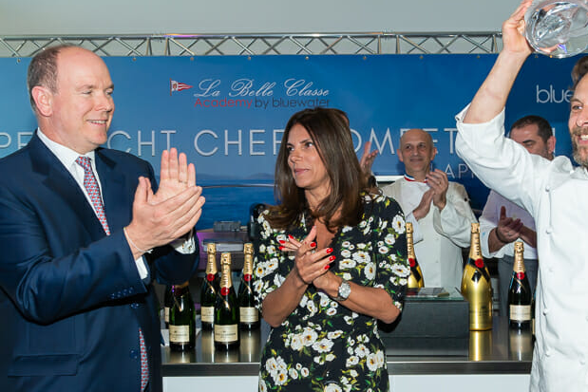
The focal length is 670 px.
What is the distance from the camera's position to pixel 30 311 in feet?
4.52

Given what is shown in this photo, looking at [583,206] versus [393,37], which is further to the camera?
[393,37]

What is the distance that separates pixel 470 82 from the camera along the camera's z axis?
4.95 meters

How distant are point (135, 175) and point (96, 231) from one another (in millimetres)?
229

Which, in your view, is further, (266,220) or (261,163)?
(261,163)

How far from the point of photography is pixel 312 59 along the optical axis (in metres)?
5.10

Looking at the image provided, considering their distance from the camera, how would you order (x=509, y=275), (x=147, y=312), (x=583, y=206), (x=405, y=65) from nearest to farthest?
(x=583, y=206)
(x=147, y=312)
(x=509, y=275)
(x=405, y=65)

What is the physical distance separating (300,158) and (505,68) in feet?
1.99

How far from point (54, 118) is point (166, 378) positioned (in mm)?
903

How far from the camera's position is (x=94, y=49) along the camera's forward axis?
5.58m

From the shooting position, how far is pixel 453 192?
12.5 ft

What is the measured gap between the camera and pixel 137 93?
17.1 feet

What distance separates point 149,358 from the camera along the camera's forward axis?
1632 millimetres

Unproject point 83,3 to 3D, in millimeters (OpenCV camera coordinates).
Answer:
(-1769, -1627, 5790)

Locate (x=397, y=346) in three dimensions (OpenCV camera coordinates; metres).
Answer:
(0.32, 0.47, 2.08)

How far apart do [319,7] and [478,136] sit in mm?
4428

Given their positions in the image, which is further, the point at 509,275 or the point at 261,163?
the point at 261,163

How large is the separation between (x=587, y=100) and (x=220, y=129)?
4.00 metres

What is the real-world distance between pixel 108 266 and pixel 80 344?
0.23 m

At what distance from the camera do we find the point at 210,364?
206cm

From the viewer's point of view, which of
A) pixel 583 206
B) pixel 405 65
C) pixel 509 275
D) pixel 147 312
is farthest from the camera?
pixel 405 65

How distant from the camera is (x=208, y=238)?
4995mm

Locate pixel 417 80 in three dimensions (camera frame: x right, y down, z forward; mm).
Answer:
(933, -875, 5014)
